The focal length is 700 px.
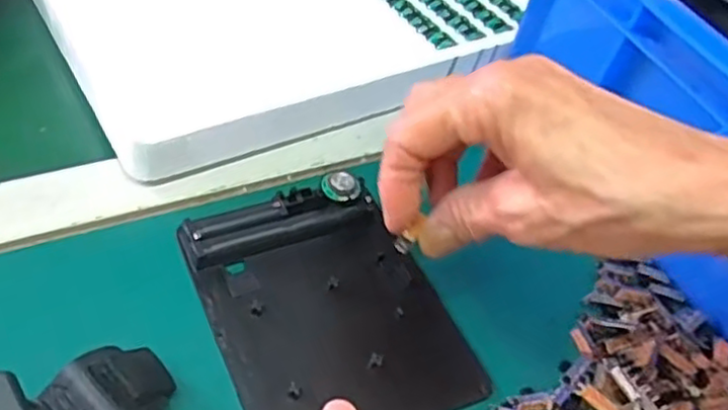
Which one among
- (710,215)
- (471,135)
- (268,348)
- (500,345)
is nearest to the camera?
(710,215)

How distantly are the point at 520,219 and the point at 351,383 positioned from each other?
0.114 meters

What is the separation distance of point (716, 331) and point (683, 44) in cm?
14.2

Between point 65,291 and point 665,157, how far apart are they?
9.96 inches

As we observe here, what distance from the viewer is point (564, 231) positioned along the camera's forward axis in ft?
0.804

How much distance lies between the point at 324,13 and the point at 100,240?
22.4cm

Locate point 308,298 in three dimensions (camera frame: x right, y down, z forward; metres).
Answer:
(-0.027, 0.044, 0.335)

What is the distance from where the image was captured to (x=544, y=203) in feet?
0.802

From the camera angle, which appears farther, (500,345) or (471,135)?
(500,345)

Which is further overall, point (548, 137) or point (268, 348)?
point (268, 348)

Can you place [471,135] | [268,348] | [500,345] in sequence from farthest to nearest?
[500,345] → [268,348] → [471,135]

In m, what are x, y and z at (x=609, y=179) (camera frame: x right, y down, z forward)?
(0.074, -0.008, 0.230)

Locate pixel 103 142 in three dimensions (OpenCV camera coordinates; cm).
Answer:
(-14.4, -3.4, 36.8)

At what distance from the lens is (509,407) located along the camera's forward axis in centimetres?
32.6

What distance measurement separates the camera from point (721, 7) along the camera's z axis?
0.416 meters

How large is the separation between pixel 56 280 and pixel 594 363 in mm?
255

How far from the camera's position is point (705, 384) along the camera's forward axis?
1.135 ft

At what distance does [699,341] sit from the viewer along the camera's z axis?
373mm

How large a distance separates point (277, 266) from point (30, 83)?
0.642ft

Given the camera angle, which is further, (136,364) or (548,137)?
(136,364)

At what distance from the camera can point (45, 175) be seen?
0.348 meters

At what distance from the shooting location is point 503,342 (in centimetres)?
35.2

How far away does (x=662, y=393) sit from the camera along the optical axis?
13.21 inches
